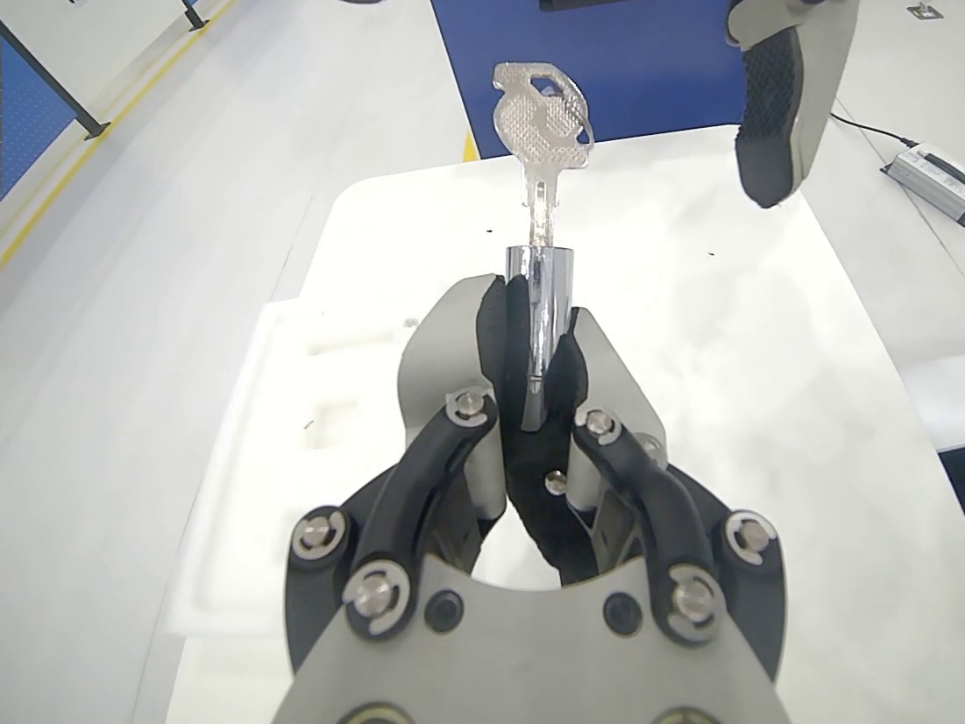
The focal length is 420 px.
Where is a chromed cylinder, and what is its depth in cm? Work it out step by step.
Position in the image: (547, 269)
Endpoints: (534, 430), (540, 247)
Size in the image = sqrt((540 - 534)^2 + (430 - 247)^2) = 183 px
Physical size ≈ 4.9 cm
Depth = focal length * physical size / size in the image = 420 * 4.9 / 183 = 11.2 cm
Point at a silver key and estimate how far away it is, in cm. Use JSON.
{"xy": [539, 127], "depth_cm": 11.4}
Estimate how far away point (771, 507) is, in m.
0.30
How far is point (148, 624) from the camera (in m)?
0.86
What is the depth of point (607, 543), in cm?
8.4
